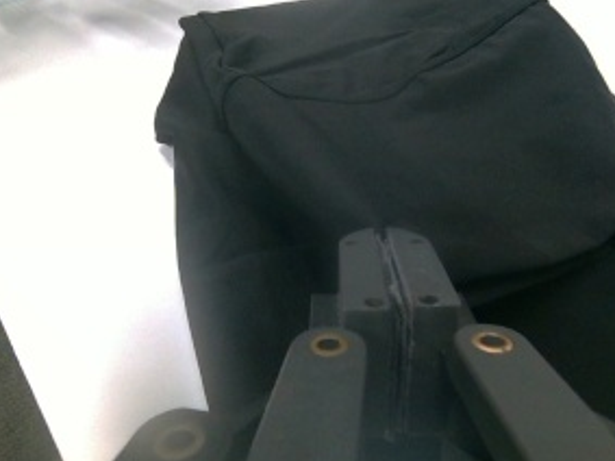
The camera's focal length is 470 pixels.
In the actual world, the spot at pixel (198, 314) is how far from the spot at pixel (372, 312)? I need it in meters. It comes to 0.100 m.
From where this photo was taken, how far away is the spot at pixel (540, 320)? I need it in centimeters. 13.7 cm.
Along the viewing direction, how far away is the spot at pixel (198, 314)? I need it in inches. Looks like 6.5 in.
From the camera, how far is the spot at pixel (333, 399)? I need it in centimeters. I'd say 6.1 cm.
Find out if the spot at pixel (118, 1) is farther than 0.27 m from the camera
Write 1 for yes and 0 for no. 1
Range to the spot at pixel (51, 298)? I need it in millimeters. It's roughly 204 mm from the lens.
